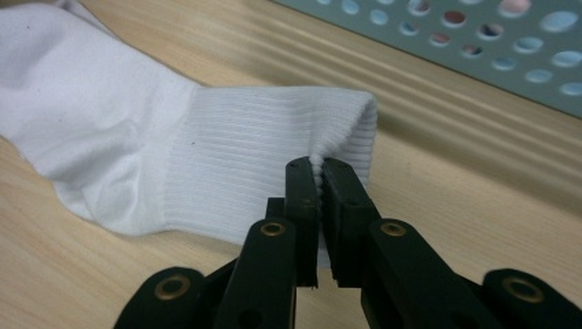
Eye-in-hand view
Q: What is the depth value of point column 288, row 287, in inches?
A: I'd estimate 2.2in.
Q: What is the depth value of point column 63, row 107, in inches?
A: I'd estimate 6.5in.
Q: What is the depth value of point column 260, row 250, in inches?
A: I'd estimate 2.5in.
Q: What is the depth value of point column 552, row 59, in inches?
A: I'd estimate 4.7in.
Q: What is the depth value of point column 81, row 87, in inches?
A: I'd estimate 6.6in.
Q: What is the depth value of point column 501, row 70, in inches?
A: I'd estimate 5.4in.
